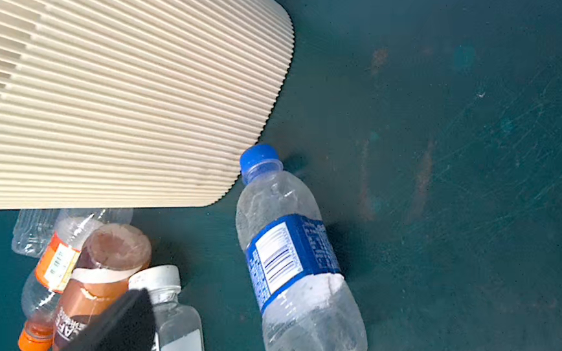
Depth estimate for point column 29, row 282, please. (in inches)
About 19.2 inches.
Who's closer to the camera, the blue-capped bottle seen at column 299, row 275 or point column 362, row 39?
The blue-capped bottle seen at column 299, row 275.
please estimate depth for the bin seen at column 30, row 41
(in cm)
About 24.1 centimeters.
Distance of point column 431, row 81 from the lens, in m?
About 0.297 meters.
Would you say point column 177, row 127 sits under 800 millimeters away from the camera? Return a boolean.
True
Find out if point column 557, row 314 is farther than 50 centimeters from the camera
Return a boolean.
False
